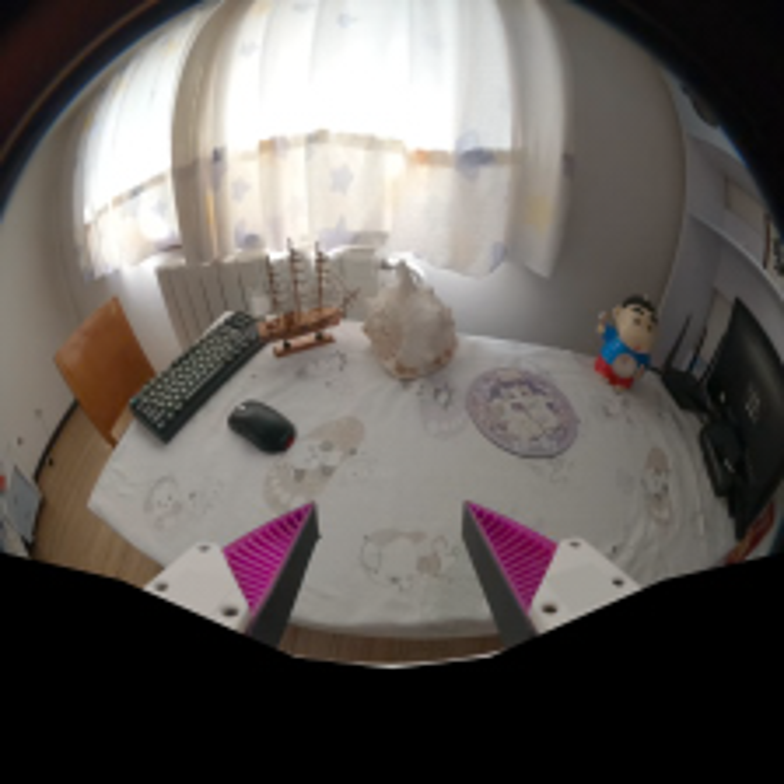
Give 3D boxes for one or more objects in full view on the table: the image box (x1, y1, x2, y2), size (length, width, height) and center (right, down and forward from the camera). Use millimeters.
black computer mouse: [228, 399, 298, 452], [114, 61, 33], [-207, 55, 452] mm

